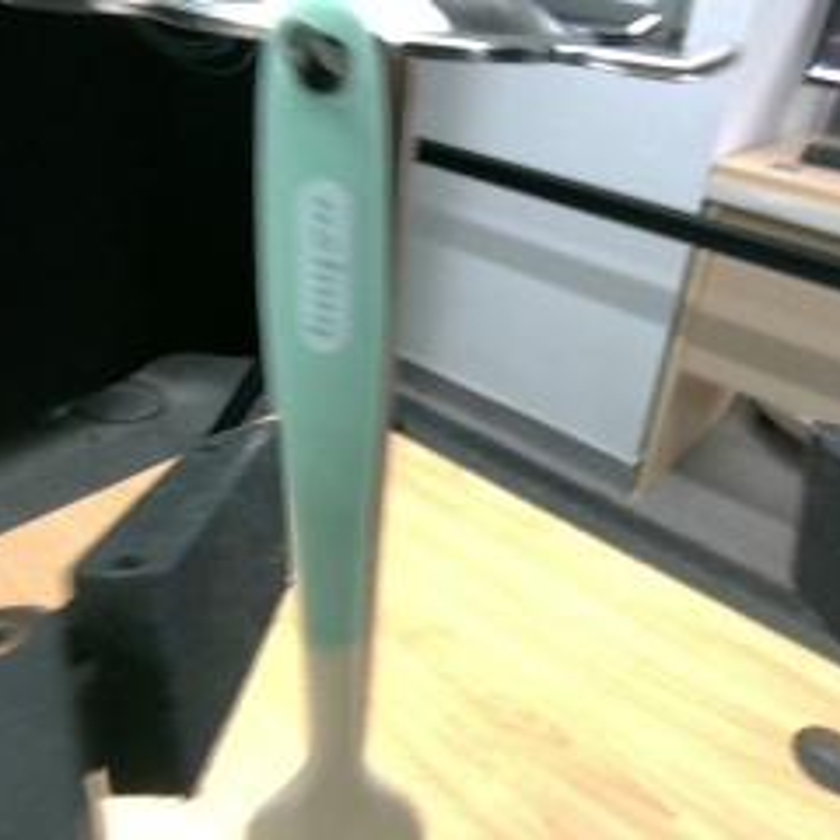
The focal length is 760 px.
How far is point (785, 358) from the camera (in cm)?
144.3
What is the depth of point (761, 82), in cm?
139.9
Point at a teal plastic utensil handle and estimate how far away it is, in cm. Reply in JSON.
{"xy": [323, 127], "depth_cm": 9.9}
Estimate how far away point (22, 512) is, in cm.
146.8
